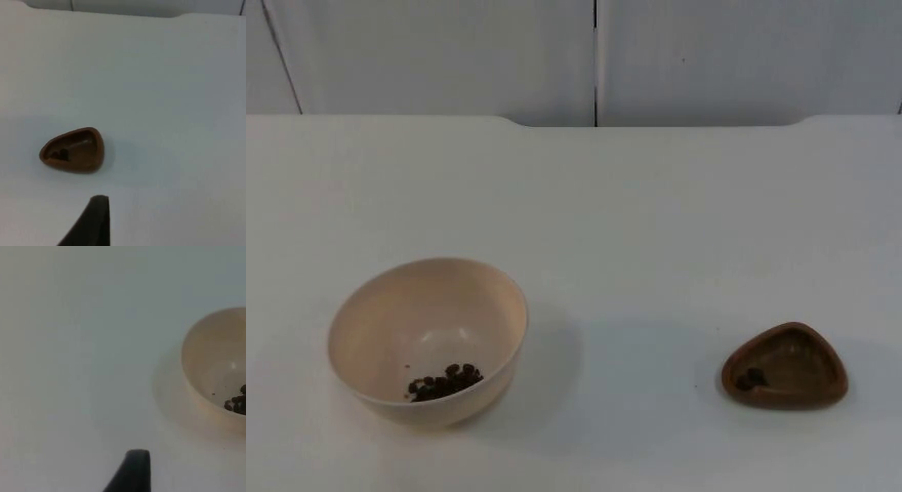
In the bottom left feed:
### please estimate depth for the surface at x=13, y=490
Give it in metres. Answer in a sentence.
From the lens, the surface at x=13, y=490 is about 0.424 metres away.

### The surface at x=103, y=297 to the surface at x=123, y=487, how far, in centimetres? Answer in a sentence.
Between the surface at x=103, y=297 and the surface at x=123, y=487, the distance is 50.7 centimetres.

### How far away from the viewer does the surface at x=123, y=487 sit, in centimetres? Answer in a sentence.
The distance from the camera to the surface at x=123, y=487 is 9.7 centimetres.

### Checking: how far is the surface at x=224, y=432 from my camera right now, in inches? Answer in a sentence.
The surface at x=224, y=432 appears at a camera distance of 17.5 inches.

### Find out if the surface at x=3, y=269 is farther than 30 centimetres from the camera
Yep.

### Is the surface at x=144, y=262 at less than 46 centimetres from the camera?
Nope.

